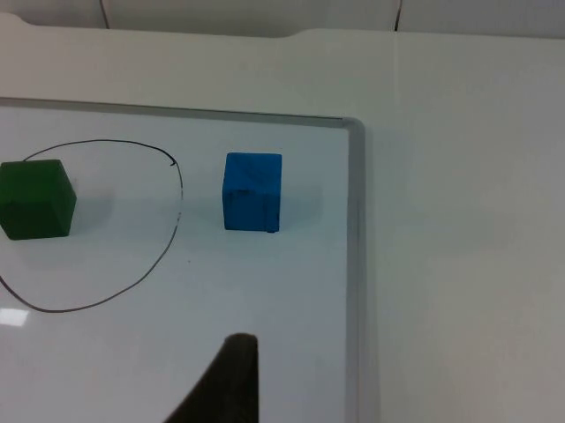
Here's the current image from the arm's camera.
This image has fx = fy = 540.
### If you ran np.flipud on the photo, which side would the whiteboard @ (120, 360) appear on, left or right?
left

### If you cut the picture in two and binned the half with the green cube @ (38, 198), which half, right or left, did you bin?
left

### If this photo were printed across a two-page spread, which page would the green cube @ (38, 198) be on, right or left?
left

